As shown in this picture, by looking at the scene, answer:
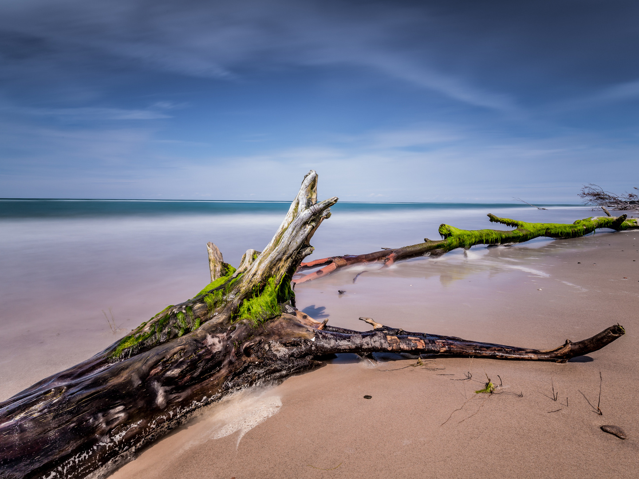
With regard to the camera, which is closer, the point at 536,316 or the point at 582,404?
the point at 582,404

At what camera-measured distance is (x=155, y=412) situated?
2094mm

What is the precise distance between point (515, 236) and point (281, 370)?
33.9 ft

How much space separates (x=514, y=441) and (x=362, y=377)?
1.22 m

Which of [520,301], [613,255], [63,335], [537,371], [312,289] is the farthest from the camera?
[613,255]

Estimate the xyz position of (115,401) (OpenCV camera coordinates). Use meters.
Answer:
(-1.26, 1.00, 1.95)

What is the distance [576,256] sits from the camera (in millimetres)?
8666

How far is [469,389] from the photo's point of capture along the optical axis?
2535mm

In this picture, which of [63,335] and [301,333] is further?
[63,335]

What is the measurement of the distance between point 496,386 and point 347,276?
180 inches

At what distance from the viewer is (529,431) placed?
2.02 meters

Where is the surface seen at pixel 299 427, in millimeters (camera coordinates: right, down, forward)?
(-139, 1316, 2200)

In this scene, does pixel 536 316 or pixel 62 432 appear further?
pixel 536 316

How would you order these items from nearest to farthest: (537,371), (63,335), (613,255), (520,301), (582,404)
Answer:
1. (582,404)
2. (537,371)
3. (63,335)
4. (520,301)
5. (613,255)

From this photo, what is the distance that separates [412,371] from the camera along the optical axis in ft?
9.47

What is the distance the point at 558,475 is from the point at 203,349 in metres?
2.37

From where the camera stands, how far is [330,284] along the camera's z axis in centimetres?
645

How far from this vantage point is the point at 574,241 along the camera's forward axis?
38.2 ft

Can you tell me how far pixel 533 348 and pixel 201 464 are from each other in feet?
10.6

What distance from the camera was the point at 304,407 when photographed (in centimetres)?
243

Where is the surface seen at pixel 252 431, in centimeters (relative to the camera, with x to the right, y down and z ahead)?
(-46, 133, 218)

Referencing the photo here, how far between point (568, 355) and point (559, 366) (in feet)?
0.46

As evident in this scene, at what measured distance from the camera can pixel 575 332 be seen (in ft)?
11.9
